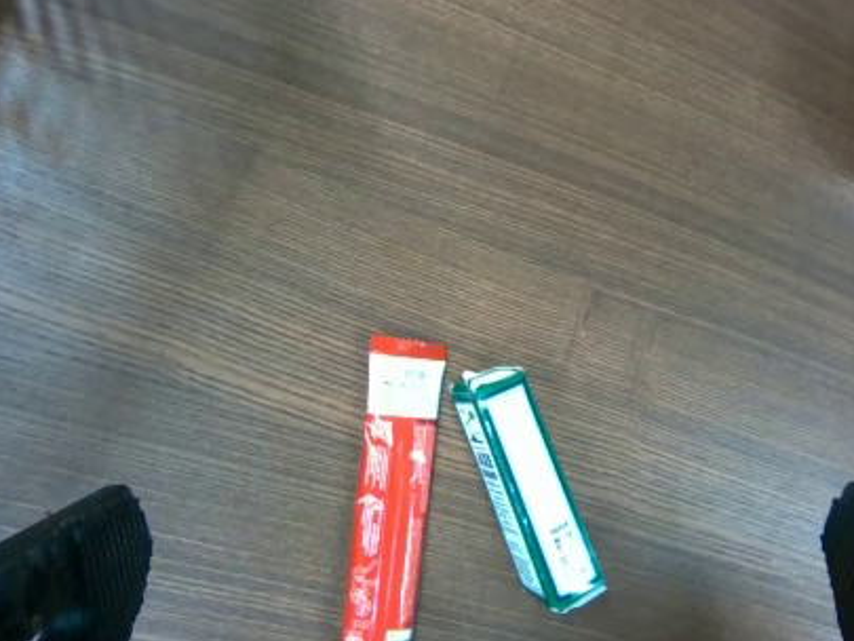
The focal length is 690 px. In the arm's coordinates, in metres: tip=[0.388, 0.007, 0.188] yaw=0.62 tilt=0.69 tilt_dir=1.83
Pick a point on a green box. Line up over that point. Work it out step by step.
Green box: at (547, 538)
Spot straight below the gripper: (349, 441)
Error right in the image ~ 0.075 m
Error up in the image ~ -0.036 m
Image right, in the arm's axes = (cos(yaw), sin(yaw)) = (cos(0.62), sin(0.62)) = (0.814, 0.581)
Image up, in the arm's axes = (-sin(yaw), cos(yaw)) = (-0.581, 0.814)
Move = error right * image right + error up * image up = 0.075 * (0.814, 0.581) + (-0.036) * (-0.581, 0.814) = (0.082, 0.014) m
Goal = tip + move = (0.388, 0.007) + (0.082, 0.014) = (0.470, 0.021) m
Distance to move = sqrt(0.082**2 + 0.014**2) = 0.083 m
Already lined up (within 0.02 m)? 0.083 >= 0.02, so no
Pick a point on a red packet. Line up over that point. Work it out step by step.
Red packet: at (408, 361)
Spot straight below the gripper: (349, 441)
Error right in the image ~ 0.022 m
Error up in the image ~ 0.033 m
Image right, in the arm's axes = (cos(yaw), sin(yaw)) = (cos(0.62), sin(0.62)) = (0.814, 0.581)
Image up, in the arm's axes = (-sin(yaw), cos(yaw)) = (-0.581, 0.814)
Move = error right * image right + error up * image up = 0.022 * (0.814, 0.581) + 0.033 * (-0.581, 0.814) = (-0.001, 0.040) m
Goal = tip + move = (0.388, 0.007) + (-0.001, 0.040) = (0.387, 0.047) m
Distance to move = sqrt((-0.001)**2 + 0.040**2) = 0.040 m
Already lined up (within 0.02 m)? 0.040 >= 0.02, so no
